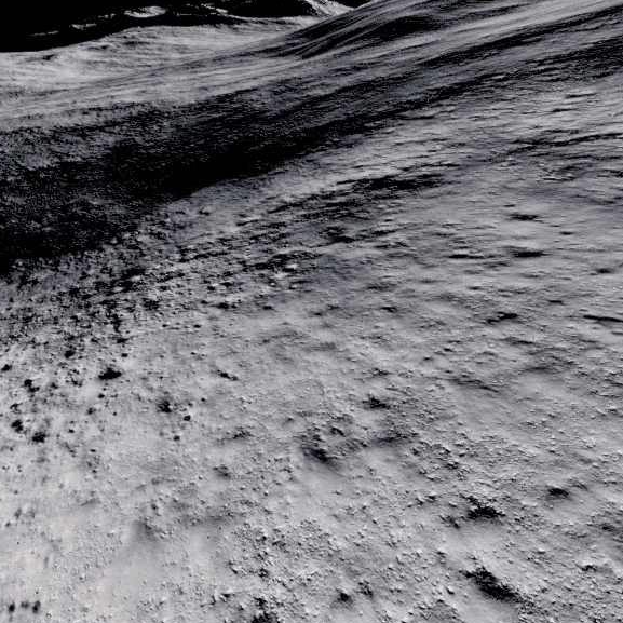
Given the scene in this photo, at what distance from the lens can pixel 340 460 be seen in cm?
787

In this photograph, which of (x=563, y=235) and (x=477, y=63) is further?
(x=477, y=63)

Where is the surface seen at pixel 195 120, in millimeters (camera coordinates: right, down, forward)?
(-19710, -32742, 59349)

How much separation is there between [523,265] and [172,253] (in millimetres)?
24103

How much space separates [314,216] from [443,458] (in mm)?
17839

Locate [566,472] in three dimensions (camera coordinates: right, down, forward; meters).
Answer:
(4.69, 2.95, 6.26)

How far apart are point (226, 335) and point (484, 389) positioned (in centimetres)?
978

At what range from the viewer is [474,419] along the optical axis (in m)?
7.69

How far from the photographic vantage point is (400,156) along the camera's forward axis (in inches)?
1012

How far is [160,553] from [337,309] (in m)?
8.78

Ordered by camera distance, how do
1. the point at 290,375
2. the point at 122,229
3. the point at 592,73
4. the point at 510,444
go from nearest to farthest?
the point at 510,444 → the point at 290,375 → the point at 592,73 → the point at 122,229

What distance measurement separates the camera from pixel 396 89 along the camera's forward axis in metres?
41.6

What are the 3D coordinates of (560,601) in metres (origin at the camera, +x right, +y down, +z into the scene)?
(3.60, 4.19, 4.93)

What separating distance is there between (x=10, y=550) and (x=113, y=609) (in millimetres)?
4105

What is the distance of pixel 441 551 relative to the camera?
19.2 ft

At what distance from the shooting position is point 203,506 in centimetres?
800

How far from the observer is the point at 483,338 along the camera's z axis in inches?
377

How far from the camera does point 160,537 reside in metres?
7.69

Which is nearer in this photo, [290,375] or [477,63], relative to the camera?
[290,375]

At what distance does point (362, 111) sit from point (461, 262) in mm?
33307

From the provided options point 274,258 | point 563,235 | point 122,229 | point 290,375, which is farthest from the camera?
point 122,229

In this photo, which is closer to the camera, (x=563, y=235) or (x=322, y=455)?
(x=322, y=455)

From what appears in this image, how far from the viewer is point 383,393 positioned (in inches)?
358
